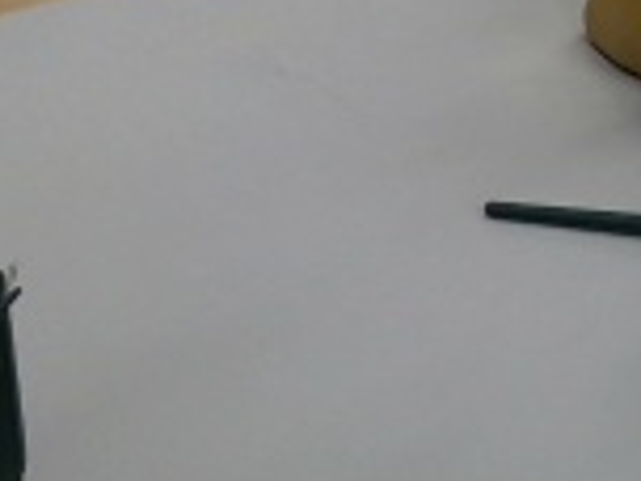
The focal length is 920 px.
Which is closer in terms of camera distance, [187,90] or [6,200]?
[6,200]

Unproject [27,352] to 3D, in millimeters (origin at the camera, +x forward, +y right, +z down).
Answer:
(257, -82, 31)

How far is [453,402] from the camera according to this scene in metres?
0.250

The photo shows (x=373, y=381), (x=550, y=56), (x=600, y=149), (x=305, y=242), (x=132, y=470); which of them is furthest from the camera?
(x=550, y=56)

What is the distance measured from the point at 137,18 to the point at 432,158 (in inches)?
5.91

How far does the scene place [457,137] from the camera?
34.2 cm

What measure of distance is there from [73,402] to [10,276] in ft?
0.181

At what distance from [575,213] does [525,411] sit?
0.085m

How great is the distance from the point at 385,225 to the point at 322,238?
22mm

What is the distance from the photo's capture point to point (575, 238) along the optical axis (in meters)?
0.302

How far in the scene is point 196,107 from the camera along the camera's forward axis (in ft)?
1.141

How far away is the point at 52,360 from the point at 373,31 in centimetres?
21.2

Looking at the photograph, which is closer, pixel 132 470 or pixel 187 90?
pixel 132 470

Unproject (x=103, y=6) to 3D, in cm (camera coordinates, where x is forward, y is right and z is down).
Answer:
(40.2, -9.5, -10.2)

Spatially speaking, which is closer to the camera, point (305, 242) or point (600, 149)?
point (305, 242)

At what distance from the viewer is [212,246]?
0.292 metres

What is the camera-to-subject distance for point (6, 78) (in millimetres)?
356

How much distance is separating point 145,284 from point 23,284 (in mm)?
37

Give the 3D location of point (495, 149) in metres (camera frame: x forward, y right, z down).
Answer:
(0.337, 0.064, -0.033)

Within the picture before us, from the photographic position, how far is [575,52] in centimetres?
39.0

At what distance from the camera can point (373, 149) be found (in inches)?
13.12

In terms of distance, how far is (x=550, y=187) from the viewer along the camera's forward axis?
32.1 cm

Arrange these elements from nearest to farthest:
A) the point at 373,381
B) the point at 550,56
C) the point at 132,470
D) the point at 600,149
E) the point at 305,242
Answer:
the point at 132,470 < the point at 373,381 < the point at 305,242 < the point at 600,149 < the point at 550,56
